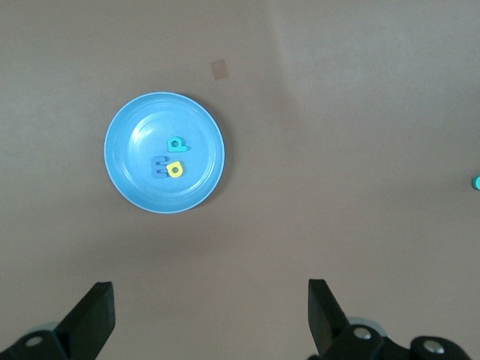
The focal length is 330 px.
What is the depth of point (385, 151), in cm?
53.3
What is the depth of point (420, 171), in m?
0.534
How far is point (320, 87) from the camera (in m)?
0.526
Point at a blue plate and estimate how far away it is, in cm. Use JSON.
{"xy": [164, 142], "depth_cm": 54.8}
